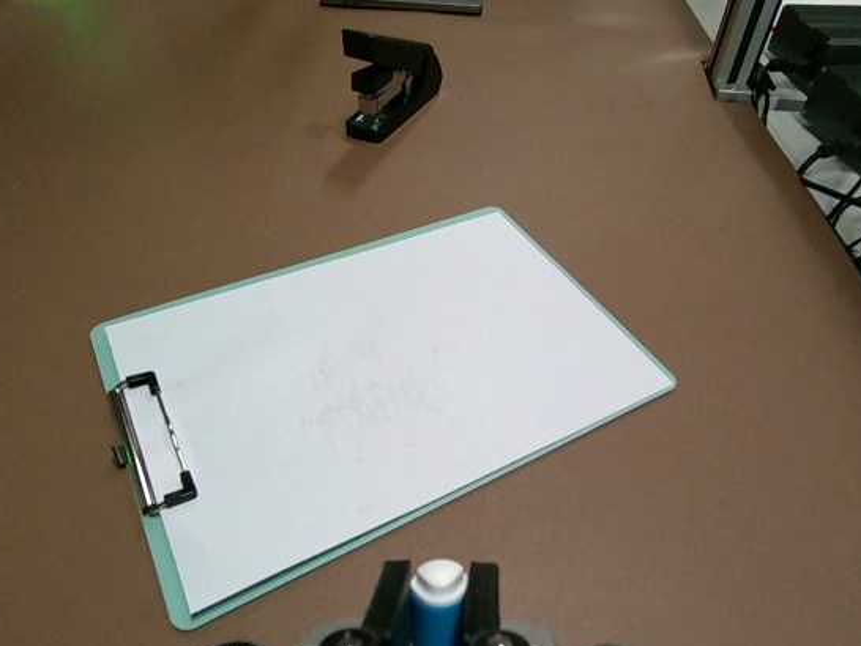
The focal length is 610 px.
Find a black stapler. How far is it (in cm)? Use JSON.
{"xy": [401, 79], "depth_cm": 58.1}
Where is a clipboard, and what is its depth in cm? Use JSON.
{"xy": [309, 405], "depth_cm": 35.7}
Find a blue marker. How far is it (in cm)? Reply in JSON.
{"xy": [439, 583], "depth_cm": 13.8}
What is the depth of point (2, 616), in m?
0.271
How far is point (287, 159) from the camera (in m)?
0.536
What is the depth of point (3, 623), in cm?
26.9
